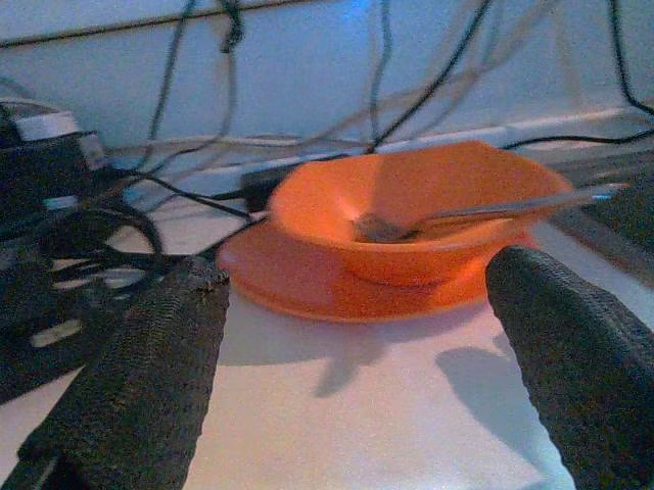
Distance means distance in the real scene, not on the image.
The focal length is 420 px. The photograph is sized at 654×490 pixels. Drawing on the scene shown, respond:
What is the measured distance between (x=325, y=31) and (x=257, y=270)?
0.895ft

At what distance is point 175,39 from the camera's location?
0.415m

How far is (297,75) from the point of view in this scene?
1.441ft

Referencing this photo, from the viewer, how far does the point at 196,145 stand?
1.524 feet

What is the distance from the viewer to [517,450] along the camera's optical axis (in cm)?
16.4

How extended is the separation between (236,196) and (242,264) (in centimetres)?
16.9

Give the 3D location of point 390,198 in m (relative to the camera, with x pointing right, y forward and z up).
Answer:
(0.049, 0.345, 0.039)

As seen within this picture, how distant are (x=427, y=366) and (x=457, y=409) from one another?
1.15 inches

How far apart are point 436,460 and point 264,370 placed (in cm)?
10.1

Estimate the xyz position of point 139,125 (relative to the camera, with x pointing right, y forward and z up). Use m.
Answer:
(-0.214, 0.453, 0.133)

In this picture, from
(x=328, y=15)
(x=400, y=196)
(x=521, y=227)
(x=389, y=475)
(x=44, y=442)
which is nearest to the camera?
(x=44, y=442)

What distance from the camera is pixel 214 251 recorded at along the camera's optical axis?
1.139 feet

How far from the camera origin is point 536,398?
0.268 ft

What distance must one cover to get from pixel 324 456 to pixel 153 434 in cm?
12.8

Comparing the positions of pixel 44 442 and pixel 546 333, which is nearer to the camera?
pixel 44 442

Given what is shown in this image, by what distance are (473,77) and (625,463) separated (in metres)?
0.465

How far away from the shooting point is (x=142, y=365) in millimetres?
63

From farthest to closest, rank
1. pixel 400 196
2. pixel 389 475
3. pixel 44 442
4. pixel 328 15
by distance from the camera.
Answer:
1. pixel 328 15
2. pixel 400 196
3. pixel 389 475
4. pixel 44 442

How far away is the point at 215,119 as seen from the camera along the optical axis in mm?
456

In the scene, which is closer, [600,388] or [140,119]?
[600,388]

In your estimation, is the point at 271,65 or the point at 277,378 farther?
the point at 271,65

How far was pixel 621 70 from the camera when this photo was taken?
46.2cm

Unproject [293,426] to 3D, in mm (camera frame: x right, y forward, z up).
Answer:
(-18, 190, -84)
